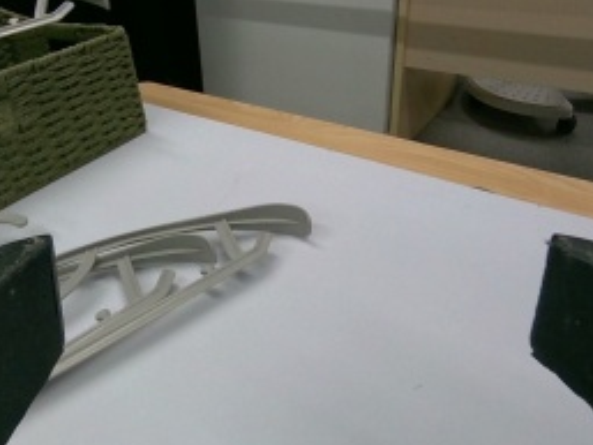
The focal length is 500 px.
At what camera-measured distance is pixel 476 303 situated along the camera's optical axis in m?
0.34

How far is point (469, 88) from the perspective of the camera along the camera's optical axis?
192.8 cm

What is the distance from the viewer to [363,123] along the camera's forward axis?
5.485 feet

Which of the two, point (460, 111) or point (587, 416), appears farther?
point (460, 111)

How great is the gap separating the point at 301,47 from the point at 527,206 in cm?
134.5

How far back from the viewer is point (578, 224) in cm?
40.7

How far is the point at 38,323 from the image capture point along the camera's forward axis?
7.7 cm

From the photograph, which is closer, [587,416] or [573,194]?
[587,416]

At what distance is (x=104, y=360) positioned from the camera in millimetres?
307

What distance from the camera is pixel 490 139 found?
1771 mm

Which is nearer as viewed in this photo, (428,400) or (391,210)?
(428,400)

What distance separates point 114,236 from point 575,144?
5.572 feet

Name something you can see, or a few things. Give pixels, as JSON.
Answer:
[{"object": "loose hangers", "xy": [155, 261]}]

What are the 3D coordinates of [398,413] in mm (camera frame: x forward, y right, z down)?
(276, 54, 103)

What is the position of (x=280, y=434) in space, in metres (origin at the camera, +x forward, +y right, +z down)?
(0.266, -0.009, 0.113)

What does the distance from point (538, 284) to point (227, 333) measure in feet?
0.70

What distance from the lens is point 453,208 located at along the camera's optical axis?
42.9 cm

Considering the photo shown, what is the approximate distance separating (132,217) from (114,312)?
0.12 meters
